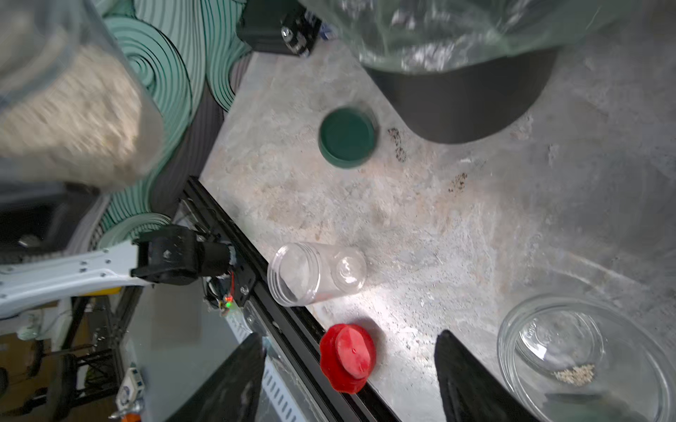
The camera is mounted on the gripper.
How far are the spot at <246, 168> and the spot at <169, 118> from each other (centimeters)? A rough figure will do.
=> 25 centimeters
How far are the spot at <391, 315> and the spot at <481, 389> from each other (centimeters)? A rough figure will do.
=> 25 centimeters
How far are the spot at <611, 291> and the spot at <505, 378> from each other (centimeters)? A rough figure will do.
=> 12 centimeters
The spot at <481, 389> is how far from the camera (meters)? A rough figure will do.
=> 0.07 meters
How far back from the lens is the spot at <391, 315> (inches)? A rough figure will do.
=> 12 inches
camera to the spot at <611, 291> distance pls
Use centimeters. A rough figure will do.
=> 21 centimeters
